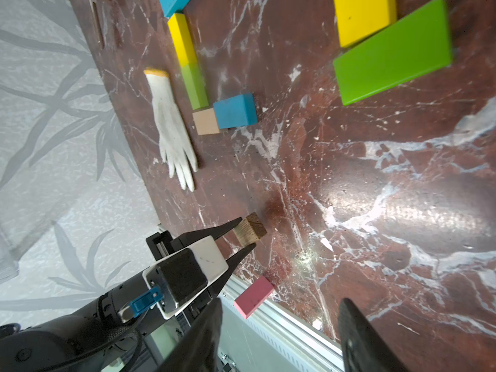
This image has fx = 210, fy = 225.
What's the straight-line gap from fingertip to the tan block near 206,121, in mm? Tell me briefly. Approximately 246 mm.
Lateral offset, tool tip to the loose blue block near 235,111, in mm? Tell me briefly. That's 50 mm left.
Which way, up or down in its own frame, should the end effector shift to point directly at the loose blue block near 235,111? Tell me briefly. The gripper should go up.
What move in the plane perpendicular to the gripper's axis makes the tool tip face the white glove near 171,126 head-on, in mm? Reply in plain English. 195 mm left and 12 mm up to line up with the white glove near 171,126.
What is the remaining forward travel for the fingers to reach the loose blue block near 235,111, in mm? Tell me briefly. Looks like 178 mm.
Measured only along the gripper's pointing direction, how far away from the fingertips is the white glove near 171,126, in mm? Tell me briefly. The white glove near 171,126: 315 mm.
